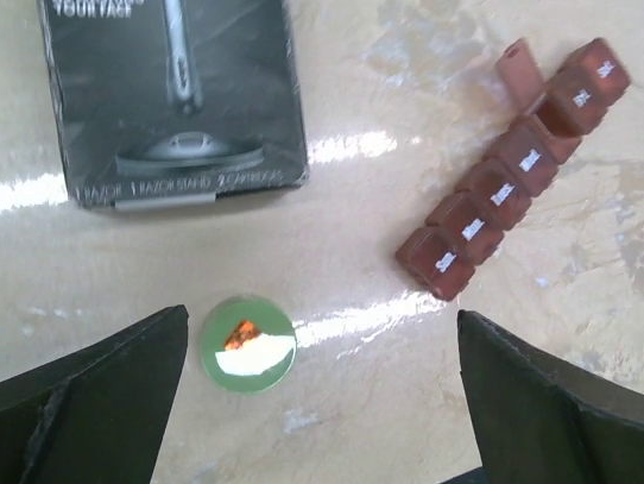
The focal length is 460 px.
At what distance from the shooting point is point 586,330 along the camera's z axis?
1.038 ft

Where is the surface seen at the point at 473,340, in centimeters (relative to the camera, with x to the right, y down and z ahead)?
(4.2, 2.7, 12.6)

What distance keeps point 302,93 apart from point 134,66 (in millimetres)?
96

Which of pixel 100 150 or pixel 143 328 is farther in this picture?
pixel 100 150

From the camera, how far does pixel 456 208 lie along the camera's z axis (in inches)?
10.31

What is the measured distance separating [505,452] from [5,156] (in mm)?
242

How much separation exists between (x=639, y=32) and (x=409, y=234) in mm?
238

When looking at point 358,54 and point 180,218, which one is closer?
point 180,218

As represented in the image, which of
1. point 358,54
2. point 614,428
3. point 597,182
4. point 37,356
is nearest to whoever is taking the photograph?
point 614,428

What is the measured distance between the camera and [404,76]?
0.276 meters

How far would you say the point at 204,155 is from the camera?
0.197 metres

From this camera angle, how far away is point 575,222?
0.312 m

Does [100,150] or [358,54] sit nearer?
[100,150]

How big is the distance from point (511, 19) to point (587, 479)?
0.995 feet

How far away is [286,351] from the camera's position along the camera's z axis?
0.245m

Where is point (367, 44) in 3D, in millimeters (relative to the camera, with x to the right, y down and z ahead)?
(27, -116, 269)

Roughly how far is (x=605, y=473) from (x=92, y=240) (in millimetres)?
233

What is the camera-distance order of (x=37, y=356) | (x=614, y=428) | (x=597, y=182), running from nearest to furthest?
(x=614, y=428) → (x=37, y=356) → (x=597, y=182)

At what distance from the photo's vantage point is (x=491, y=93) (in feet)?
0.958

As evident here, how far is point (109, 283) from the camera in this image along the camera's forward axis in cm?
23.7

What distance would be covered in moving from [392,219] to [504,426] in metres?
0.182

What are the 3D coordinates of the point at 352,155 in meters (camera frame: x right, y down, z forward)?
(0.018, -0.050, 0.268)

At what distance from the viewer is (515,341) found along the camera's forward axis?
109mm
